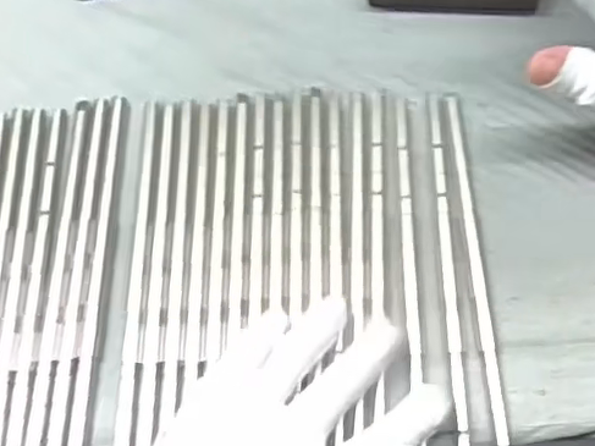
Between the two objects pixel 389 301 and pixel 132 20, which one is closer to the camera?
pixel 389 301

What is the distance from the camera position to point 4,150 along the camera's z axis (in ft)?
1.378

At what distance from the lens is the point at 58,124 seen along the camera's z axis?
42.1 centimetres

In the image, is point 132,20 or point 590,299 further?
point 132,20

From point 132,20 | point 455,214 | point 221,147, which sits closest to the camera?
point 455,214

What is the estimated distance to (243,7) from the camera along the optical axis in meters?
0.433

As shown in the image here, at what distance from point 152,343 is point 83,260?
0.194ft

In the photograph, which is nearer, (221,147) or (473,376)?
(473,376)

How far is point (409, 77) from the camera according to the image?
0.386 m

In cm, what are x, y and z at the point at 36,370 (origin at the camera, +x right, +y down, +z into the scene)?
(-12.2, 7.3, 36.5)

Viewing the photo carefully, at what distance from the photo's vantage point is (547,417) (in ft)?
0.989

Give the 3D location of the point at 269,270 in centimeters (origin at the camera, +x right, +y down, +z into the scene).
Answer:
(-1.2, 2.5, 35.7)

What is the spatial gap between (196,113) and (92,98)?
0.059 metres

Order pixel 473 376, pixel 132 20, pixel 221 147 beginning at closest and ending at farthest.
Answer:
pixel 473 376
pixel 221 147
pixel 132 20

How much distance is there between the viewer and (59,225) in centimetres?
39.6

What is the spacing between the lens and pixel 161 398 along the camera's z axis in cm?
34.5

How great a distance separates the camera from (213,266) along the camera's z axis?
1.198ft

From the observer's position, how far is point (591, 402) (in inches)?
11.79

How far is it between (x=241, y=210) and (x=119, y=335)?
0.085m

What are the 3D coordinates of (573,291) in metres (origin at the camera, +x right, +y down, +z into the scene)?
(0.136, 0.033, 0.322)

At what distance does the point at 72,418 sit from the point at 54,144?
150mm

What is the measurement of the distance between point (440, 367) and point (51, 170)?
23.3 centimetres

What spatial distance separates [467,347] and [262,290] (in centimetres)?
10.5
